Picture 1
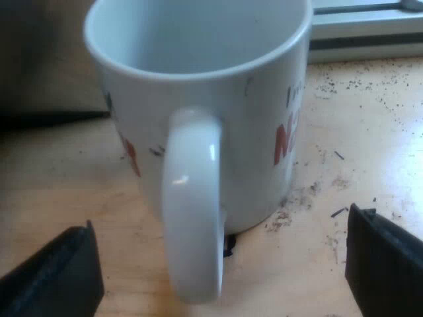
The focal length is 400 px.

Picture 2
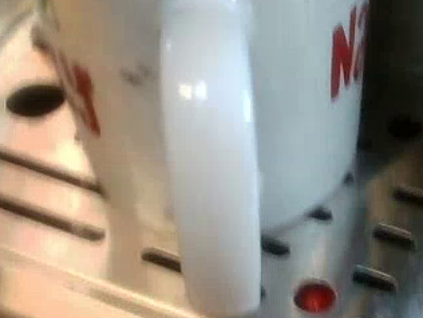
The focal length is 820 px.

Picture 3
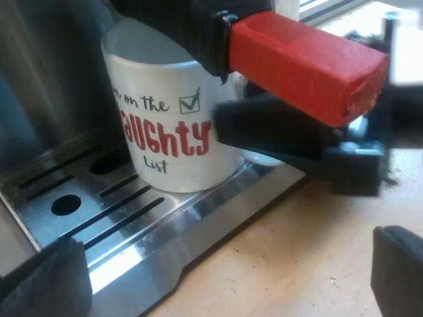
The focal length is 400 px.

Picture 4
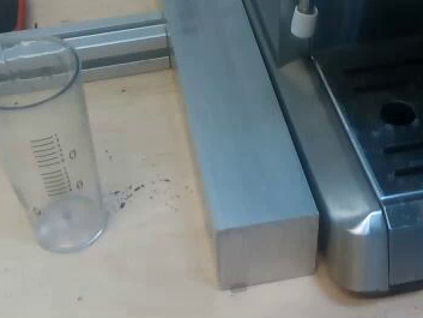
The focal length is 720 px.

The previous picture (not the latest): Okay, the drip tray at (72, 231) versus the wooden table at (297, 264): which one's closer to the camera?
Out of the drip tray at (72, 231) and the wooden table at (297, 264), closest to the camera is the drip tray.
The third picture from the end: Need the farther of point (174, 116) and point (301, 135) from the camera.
Out of point (174, 116) and point (301, 135), the one further from the camera is point (301, 135).
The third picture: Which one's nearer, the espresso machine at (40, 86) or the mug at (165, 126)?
In the comparison between the espresso machine at (40, 86) and the mug at (165, 126), the closer to the camera is the mug.
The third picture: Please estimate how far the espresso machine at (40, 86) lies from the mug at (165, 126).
The distance separating the espresso machine at (40, 86) and the mug at (165, 126) is roughly 11 cm.
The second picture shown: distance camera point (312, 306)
Looking through the camera, point (312, 306) is about 21 cm away.
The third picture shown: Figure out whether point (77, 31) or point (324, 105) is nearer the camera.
Of point (324, 105) and point (77, 31), nearest the camera position is point (324, 105).
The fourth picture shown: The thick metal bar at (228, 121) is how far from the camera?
The depth of the thick metal bar at (228, 121) is 39 cm.
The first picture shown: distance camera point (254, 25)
The scene depth at point (254, 25) is 18 cm.
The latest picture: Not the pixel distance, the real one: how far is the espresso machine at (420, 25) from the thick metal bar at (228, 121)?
The thick metal bar at (228, 121) lies at a distance from the espresso machine at (420, 25) of about 13 cm.
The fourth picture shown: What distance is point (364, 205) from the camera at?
The scene depth at point (364, 205) is 34 cm.
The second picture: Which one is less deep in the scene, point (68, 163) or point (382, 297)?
The nearer to the camera, of point (68, 163) and point (382, 297), is point (382, 297).
